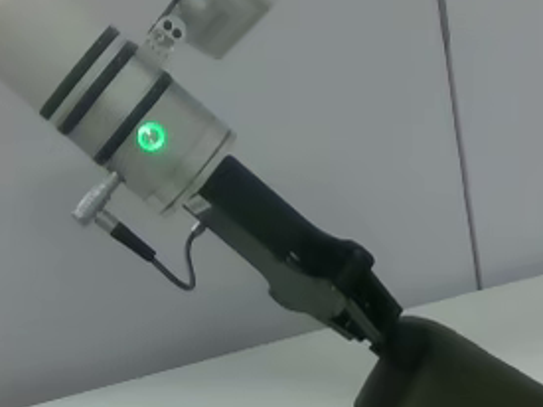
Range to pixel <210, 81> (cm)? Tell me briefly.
By my estimate, pixel <210, 81> is 82.6 cm from the camera.

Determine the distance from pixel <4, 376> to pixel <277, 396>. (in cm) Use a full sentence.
Pixel <277, 396> lies at a distance from pixel <4, 376> of about 20.5 cm.

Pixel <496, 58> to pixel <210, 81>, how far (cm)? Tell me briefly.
Pixel <496, 58> and pixel <210, 81> are 20.6 cm apart.

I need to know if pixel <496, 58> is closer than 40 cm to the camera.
No.

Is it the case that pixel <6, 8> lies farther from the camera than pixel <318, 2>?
No.

